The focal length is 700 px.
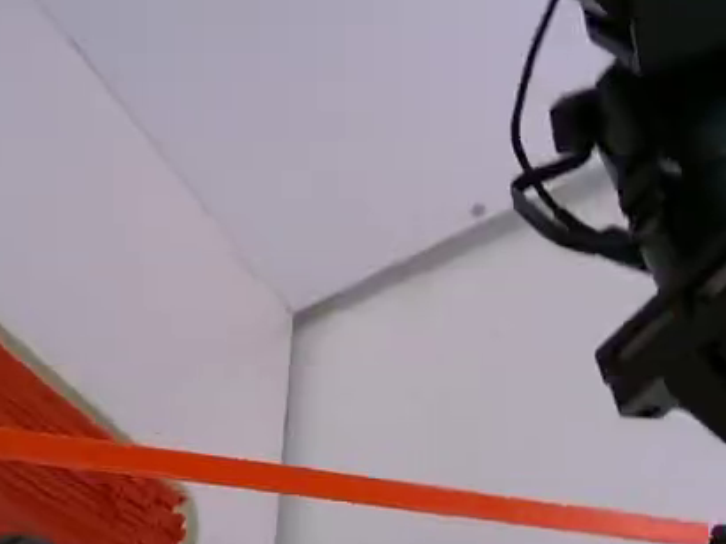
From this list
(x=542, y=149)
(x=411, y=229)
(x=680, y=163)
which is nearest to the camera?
(x=680, y=163)

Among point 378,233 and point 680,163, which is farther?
point 378,233

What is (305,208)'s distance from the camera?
0.90 meters

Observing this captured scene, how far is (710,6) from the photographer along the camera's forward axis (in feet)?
0.73

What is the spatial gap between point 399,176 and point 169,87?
29.1 centimetres

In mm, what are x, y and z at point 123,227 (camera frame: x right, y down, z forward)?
(-241, -44, 703)

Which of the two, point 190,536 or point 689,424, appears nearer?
point 190,536

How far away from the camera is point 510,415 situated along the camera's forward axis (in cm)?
71.4

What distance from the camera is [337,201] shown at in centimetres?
89.9

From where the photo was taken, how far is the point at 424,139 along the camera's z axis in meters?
0.86

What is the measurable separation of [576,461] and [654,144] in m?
0.46

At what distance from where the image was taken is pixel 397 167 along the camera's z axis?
0.88 meters

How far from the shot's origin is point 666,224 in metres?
0.24

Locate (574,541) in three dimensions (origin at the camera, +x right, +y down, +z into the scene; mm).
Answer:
(183, 233, 583)

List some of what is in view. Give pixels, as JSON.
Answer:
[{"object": "tie", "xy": [332, 486]}]

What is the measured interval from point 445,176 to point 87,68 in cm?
43.3

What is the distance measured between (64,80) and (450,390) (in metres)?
0.52

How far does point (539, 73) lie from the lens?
81.4 cm
